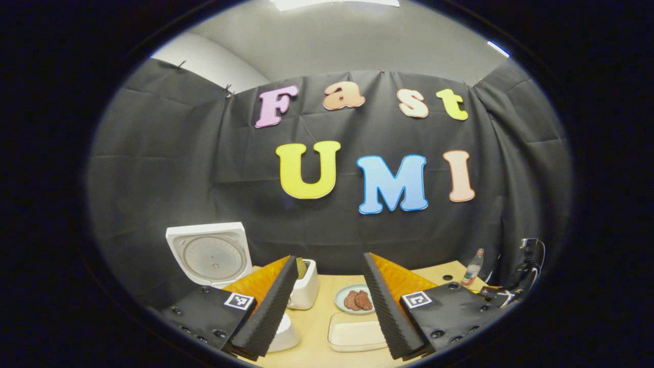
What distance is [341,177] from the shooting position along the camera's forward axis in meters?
0.833

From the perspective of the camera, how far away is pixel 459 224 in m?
0.683

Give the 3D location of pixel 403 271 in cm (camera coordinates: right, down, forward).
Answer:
(6.1, 7.9, 10.6)

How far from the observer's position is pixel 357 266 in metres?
0.800

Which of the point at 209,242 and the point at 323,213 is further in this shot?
the point at 323,213

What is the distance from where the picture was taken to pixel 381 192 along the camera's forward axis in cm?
78.8

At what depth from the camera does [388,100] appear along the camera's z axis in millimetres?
787

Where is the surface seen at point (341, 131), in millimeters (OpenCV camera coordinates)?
(74, -341, 843)

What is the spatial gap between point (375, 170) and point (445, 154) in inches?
16.70

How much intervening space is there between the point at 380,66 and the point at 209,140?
95.51 inches

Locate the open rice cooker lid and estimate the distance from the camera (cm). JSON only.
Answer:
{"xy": [210, 254], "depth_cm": 36.4}

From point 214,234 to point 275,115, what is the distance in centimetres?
87.1

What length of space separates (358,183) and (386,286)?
74.5cm

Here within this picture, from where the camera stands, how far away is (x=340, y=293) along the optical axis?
0.566 metres

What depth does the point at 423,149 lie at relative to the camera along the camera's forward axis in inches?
29.23

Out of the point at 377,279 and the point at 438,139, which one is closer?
the point at 377,279

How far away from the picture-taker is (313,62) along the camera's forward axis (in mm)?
1762

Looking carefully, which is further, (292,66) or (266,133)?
(292,66)
